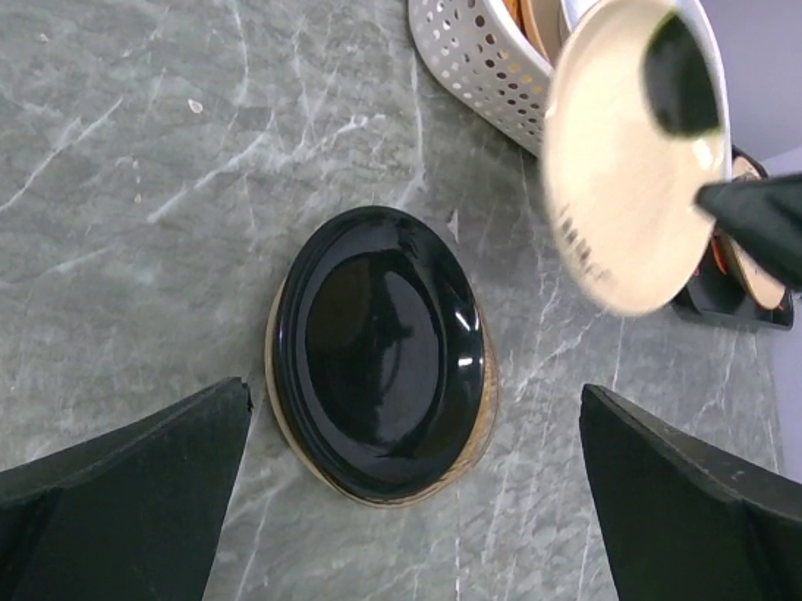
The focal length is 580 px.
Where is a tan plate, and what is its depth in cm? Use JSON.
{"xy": [541, 8], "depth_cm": 38.2}
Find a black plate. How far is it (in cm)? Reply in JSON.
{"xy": [377, 337], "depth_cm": 31.2}
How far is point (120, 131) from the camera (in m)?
0.26
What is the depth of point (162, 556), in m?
0.10
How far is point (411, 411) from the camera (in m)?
0.32
